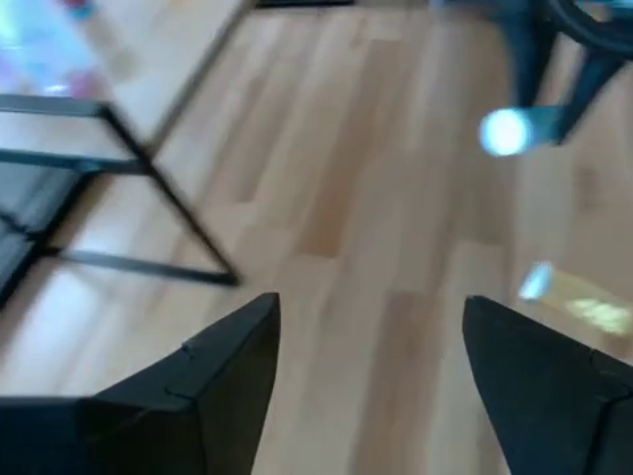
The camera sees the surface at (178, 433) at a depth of 5.3 cm.
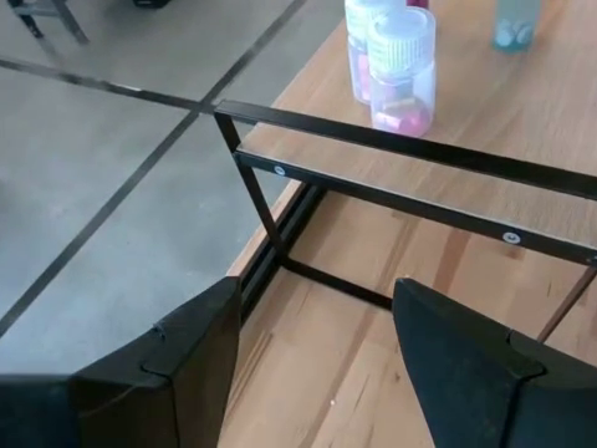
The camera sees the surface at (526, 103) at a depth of 22.5 cm.
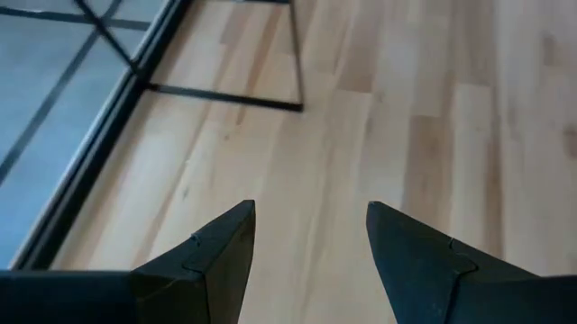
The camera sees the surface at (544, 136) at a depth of 28.2 cm.
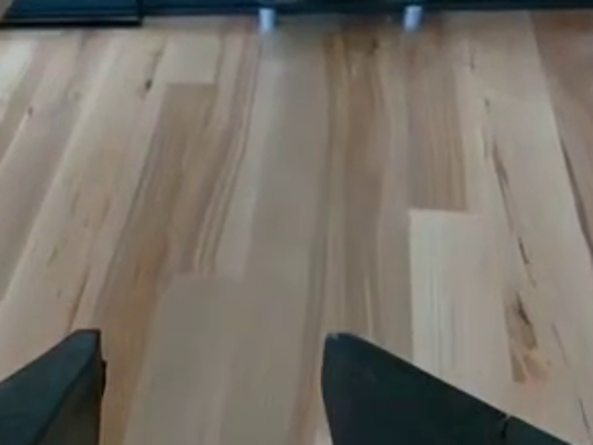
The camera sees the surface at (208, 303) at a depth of 35.1 cm.
